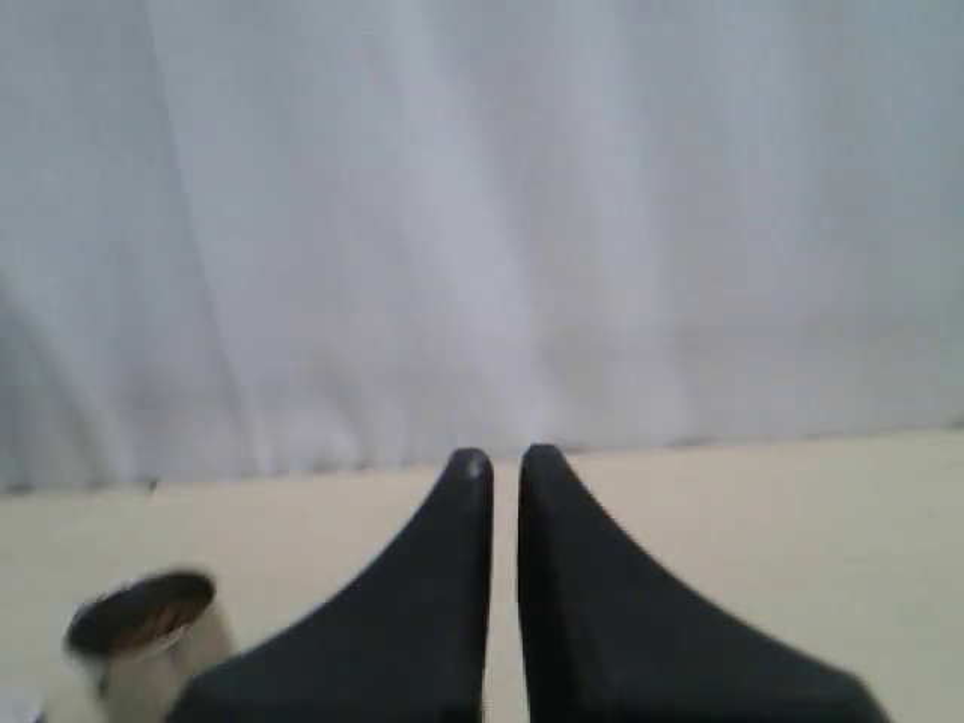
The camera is 31.5 centimetres above the table.
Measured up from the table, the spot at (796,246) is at 18.7 centimetres.
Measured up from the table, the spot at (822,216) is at 21.0 centimetres.
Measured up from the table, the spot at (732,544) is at 0.0 centimetres.
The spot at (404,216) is 25.6 centimetres above the table.
